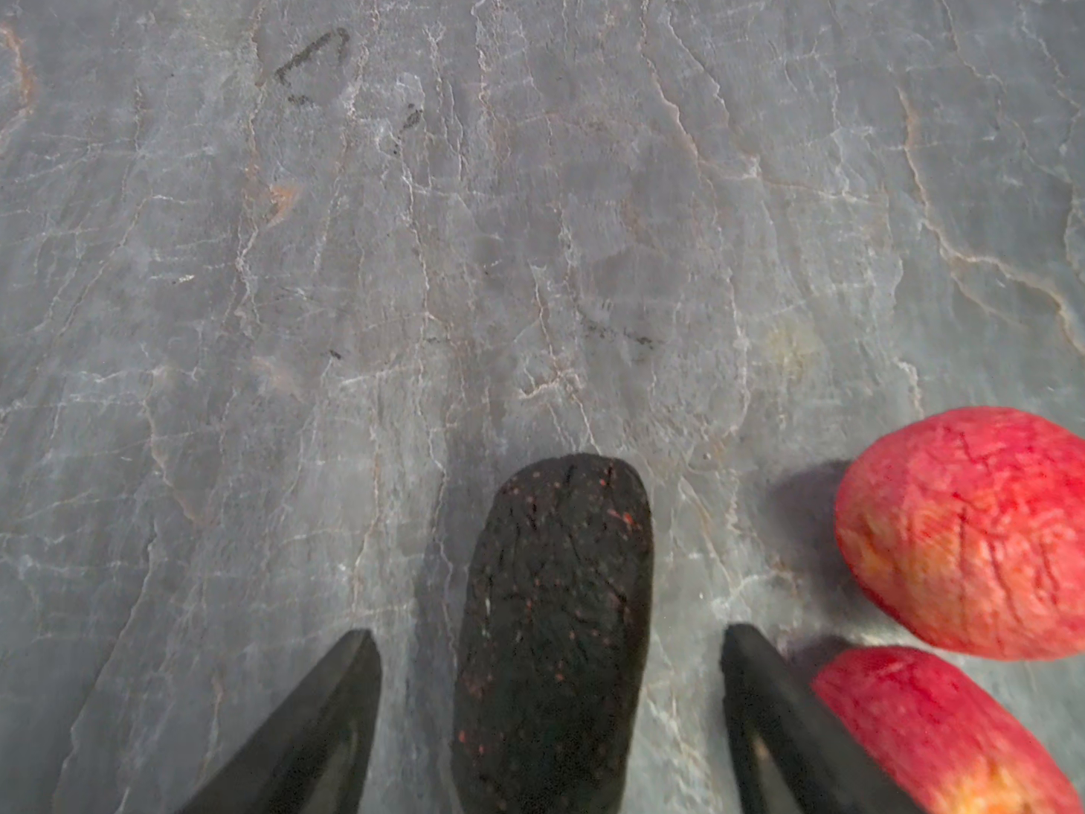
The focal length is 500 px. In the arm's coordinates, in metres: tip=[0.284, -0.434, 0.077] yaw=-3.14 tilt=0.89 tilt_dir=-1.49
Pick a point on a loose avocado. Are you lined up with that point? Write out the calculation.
Loose avocado: at (559, 553)
Spot straight below the gripper: (540, 656)
Gap right in the picture ≈ 0.005 m
Gap up in the picture ≈ 0.020 m
Picture right, in the arm's axes = (cos(yaw), sin(yaw)) = (cos(-3.14), sin(-3.14)) = (-1.000, -0.002)
Picture up, in the arm's axes = (-sin(yaw), cos(yaw)) = (0.002, -1.000)
Move = gap right × picture right + gap up × picture up = 0.005 × (-1.000, -0.002) + 0.020 × (0.002, -1.000) = (-0.005, -0.020) m
Target = tip + move = (0.284, -0.434) + (-0.005, -0.020) = (0.279, -0.454) m
Length of the move = √((-0.005)² + (-0.020)²) = 0.021 m
Lined up (within 0.02 m)? 0.021 ≥ 0.02, so no
